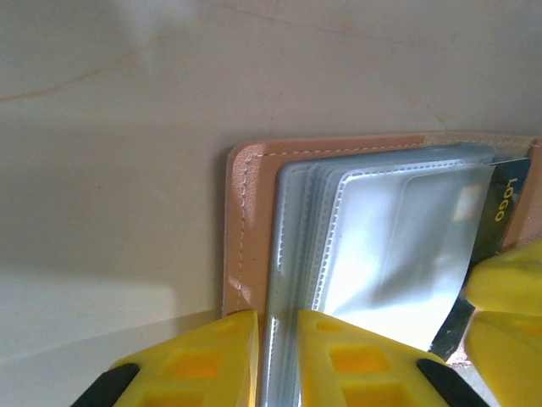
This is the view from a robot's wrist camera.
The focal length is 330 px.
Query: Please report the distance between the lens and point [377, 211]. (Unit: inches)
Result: Roughly 3.3 inches.
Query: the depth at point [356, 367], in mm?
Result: Roughly 72 millimetres.
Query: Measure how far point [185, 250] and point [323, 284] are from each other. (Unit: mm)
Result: Roughly 36 millimetres.
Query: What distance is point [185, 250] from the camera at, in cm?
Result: Roughly 8.0 centimetres.
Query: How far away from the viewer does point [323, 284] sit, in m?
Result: Roughly 0.085 metres.
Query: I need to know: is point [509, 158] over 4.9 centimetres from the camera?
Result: Yes.
